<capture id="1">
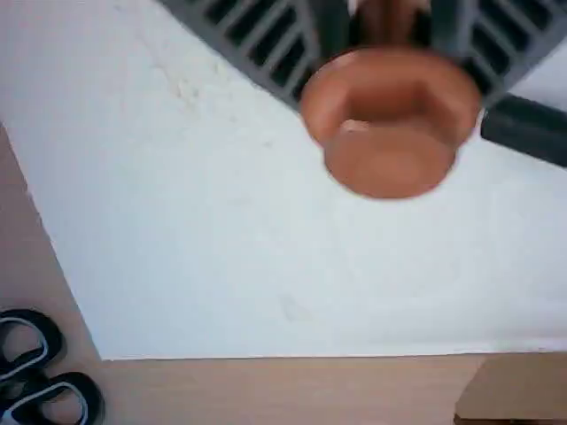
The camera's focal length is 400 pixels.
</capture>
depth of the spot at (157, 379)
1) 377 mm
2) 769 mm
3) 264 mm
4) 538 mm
3)
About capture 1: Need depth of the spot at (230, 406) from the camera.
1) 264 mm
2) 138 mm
1)
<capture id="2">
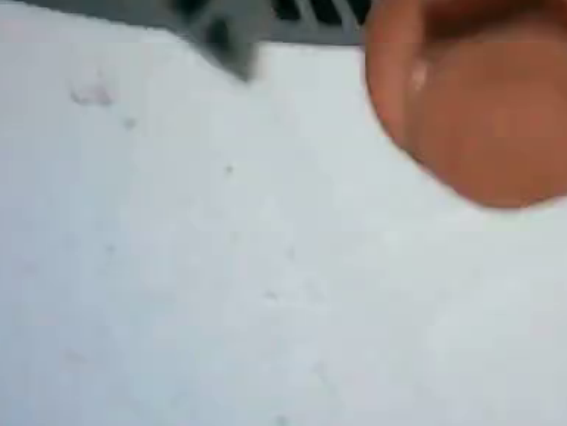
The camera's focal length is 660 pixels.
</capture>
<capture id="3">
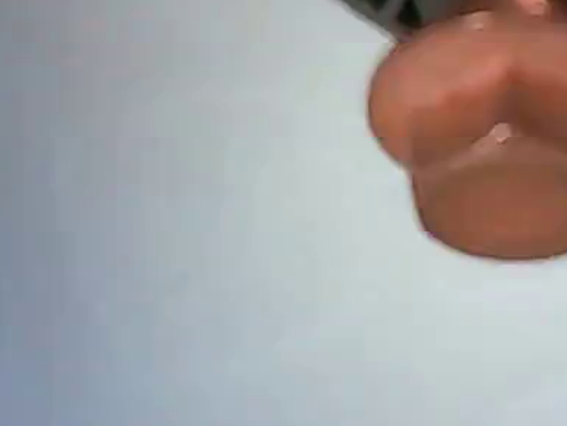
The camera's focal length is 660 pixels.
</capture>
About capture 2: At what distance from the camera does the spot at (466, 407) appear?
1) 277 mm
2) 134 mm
1)
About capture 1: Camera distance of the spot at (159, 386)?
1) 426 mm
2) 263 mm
2)
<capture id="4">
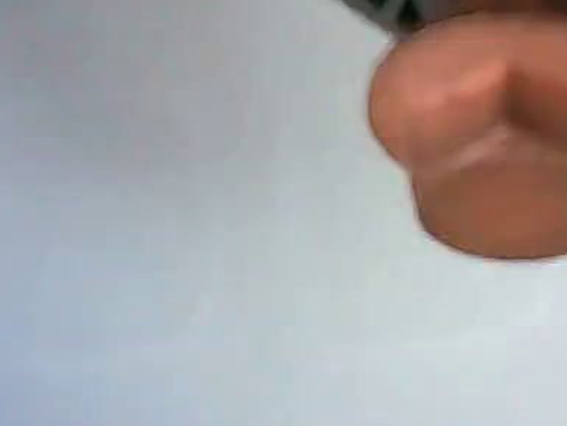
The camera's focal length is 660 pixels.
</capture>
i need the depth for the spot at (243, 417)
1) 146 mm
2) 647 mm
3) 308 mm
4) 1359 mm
3)
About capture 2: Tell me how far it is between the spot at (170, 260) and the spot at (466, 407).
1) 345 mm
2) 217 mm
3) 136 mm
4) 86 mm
3)
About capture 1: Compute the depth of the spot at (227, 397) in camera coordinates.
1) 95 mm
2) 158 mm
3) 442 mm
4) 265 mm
4)
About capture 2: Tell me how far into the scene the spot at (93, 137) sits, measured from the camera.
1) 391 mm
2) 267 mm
2)
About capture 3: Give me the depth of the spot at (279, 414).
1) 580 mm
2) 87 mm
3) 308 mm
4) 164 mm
3)
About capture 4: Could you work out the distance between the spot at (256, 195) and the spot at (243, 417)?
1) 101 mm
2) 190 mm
1)
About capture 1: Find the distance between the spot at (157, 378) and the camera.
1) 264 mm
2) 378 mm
1)
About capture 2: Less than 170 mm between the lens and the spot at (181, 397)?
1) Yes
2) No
2)
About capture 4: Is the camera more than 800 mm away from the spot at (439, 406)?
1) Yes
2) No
2)
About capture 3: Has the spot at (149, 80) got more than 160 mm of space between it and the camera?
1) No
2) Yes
2)
